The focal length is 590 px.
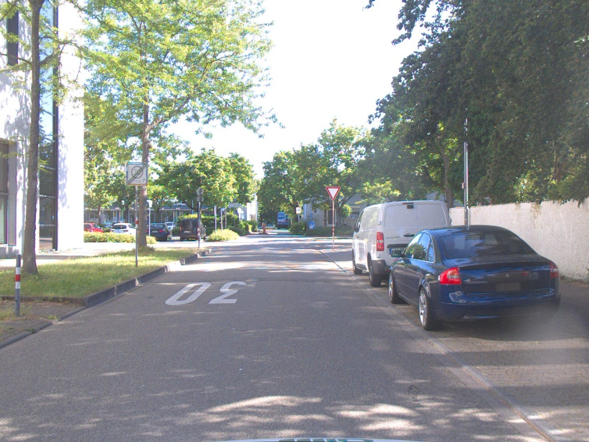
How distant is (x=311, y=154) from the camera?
191ft

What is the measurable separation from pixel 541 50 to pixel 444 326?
12.1 feet

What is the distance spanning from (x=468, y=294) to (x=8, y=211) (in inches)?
793

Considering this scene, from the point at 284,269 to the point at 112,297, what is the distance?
6.88m

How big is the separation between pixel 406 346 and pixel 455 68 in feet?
11.3

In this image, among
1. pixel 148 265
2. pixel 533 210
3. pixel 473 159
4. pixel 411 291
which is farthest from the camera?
pixel 473 159

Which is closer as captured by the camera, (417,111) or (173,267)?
(417,111)

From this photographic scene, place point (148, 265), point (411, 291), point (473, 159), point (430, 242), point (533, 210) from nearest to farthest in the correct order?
point (430, 242)
point (411, 291)
point (533, 210)
point (148, 265)
point (473, 159)

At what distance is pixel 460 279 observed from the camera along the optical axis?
7810 mm

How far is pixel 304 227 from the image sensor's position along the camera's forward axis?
68010 mm

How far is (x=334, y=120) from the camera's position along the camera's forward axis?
2336 inches

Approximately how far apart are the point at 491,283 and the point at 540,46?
280cm

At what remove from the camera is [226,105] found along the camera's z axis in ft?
87.8

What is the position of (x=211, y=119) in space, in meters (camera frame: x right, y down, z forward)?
(-4.12, -4.80, 29.47)

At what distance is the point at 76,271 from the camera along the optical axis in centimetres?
1553

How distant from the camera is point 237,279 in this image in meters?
15.7

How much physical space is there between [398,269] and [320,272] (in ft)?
23.4

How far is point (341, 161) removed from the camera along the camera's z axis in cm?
5755

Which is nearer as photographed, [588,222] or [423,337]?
[423,337]

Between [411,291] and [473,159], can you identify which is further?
[473,159]

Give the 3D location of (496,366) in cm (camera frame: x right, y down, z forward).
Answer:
(217, 149, 639)

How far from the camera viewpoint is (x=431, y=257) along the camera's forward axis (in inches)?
348

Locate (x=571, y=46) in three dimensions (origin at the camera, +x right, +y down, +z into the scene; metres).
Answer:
(2.94, -1.77, 6.31)
